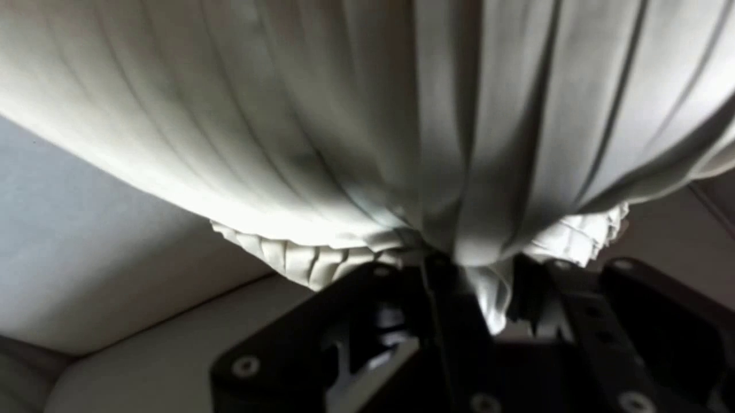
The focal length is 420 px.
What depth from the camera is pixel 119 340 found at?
1.933ft

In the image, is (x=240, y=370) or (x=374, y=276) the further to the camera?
(x=374, y=276)

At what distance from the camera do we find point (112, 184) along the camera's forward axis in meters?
0.392

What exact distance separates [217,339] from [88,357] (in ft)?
0.908

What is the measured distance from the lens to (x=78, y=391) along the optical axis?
58.1 cm

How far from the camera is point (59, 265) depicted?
0.466 metres

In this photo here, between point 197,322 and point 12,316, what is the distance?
0.237 m

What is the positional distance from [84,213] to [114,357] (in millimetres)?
265

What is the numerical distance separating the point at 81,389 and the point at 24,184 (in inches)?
13.65

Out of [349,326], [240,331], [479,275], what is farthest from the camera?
[240,331]

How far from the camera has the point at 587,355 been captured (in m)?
0.080

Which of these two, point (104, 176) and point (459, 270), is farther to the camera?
point (104, 176)

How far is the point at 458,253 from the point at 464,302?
0.037 meters

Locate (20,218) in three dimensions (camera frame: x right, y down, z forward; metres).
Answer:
(-0.340, 0.010, 0.410)

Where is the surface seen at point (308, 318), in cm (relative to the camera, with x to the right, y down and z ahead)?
(-1.5, 2.6, 10.0)

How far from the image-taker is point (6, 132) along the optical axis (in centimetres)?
34.3

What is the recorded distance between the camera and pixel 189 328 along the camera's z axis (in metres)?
0.523

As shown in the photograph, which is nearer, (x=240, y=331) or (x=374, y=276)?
(x=374, y=276)

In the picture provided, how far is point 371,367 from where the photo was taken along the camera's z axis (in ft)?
0.379

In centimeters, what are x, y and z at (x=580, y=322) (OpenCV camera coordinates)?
(4.6, 2.5, 9.2)

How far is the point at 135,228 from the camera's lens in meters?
0.436

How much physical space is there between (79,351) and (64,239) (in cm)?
26.7

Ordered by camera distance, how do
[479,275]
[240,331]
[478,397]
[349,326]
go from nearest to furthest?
[478,397]
[349,326]
[479,275]
[240,331]
